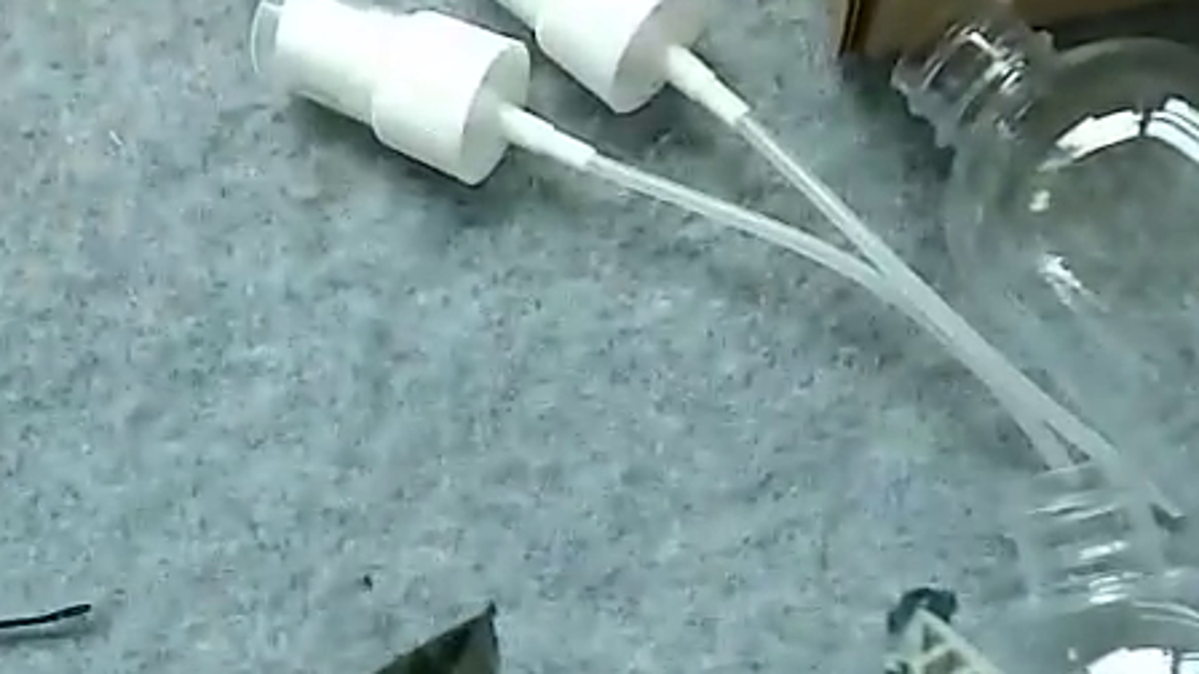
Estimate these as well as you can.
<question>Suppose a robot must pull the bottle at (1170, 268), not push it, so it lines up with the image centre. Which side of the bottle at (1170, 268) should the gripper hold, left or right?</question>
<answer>Left</answer>
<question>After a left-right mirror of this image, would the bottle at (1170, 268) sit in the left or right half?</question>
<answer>Left</answer>
